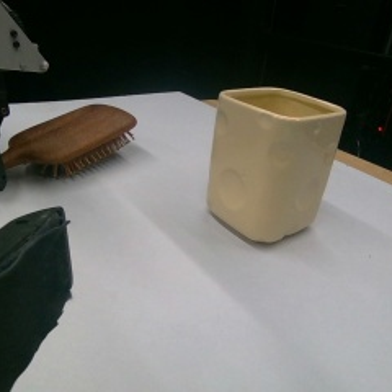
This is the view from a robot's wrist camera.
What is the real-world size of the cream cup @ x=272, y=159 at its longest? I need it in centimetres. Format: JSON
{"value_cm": 13.7}

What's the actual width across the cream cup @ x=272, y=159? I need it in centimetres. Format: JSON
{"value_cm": 9.6}

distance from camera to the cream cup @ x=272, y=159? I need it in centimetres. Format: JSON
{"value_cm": 25.2}

